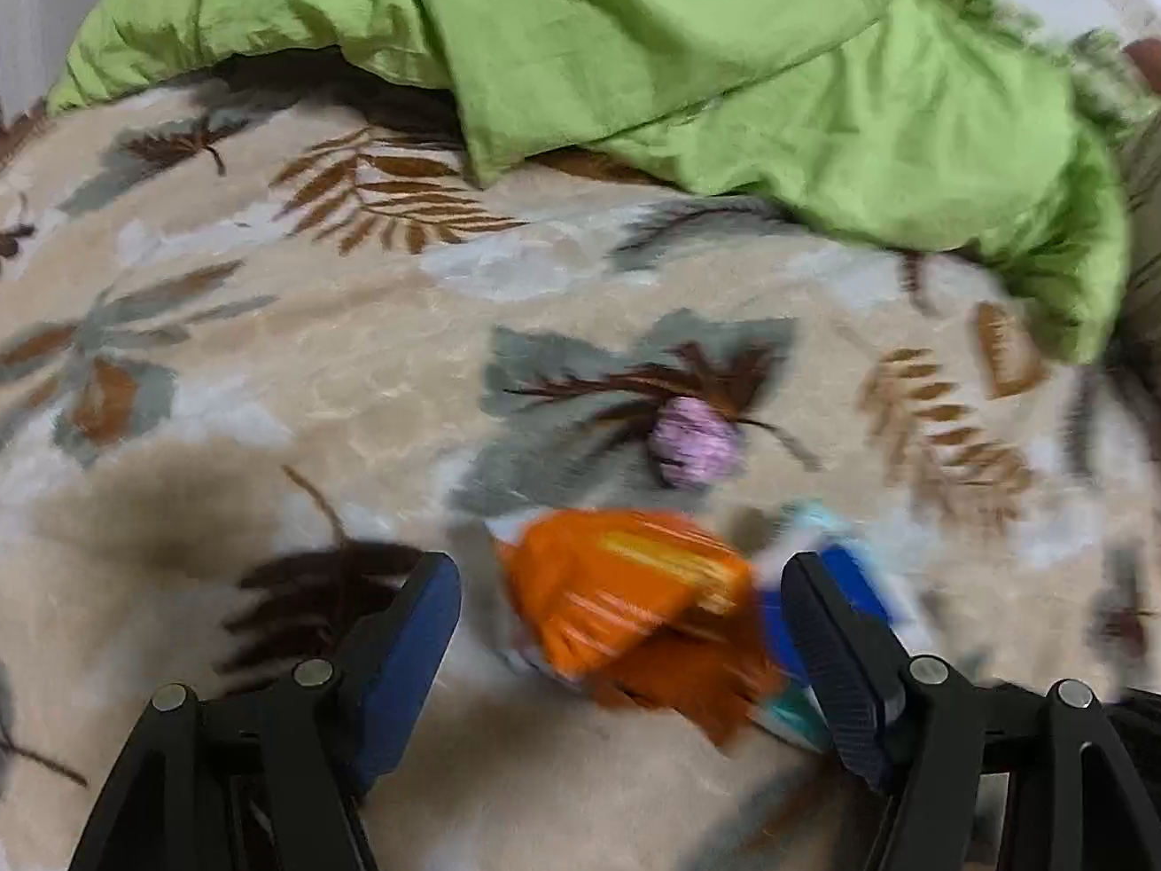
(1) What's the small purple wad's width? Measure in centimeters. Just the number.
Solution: 3.5
